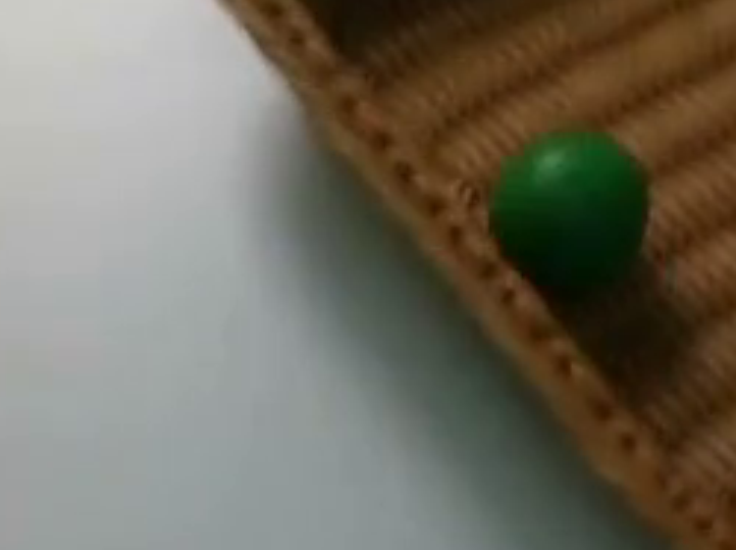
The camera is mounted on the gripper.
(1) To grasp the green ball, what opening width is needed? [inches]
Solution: The width of the green ball is 1.6 in.
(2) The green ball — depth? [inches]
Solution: The camera depth at the green ball is 18.0 in.
